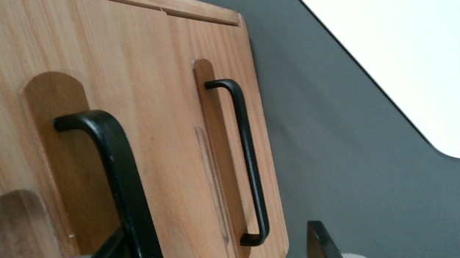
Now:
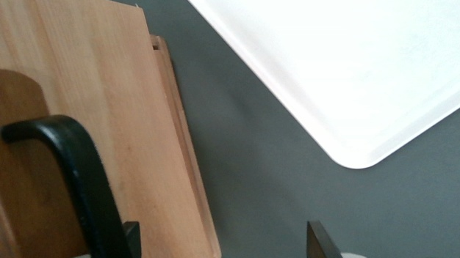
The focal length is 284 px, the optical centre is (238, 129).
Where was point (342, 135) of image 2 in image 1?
[445, 121]
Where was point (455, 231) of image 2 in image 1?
out of view
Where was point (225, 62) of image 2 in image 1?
[312, 41]
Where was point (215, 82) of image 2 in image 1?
[299, 62]
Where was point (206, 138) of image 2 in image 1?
[283, 122]
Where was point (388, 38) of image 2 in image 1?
out of view
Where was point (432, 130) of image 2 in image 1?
out of view
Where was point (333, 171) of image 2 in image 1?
[430, 160]
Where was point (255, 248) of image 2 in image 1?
hidden
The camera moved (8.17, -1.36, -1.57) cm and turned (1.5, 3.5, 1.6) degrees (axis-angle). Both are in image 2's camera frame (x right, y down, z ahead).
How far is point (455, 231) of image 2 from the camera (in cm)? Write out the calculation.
Match in image 1: out of view, so can't triangulate
Estimated depth ~ 30.7 cm
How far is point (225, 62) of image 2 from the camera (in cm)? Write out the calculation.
Match in image 1: (312, 41)
Lens distortion: small
With the camera's turn undone = (312, 41) rotated by (-1.5, -3.5, -1.6) degrees = (291, 48)
Disparity in x = 291 - 225 = 66 px
Pixels from centre = 291 - 238 = 53 px
Depth = (focal length * move right - pixels from centre * move ahead) / disparity = (284 * 8.17 - 53 * (-1.57)) / 66 = (2320.28 - (-83.21)) / 66 = 2403.49 / 66 = 36.4 cm
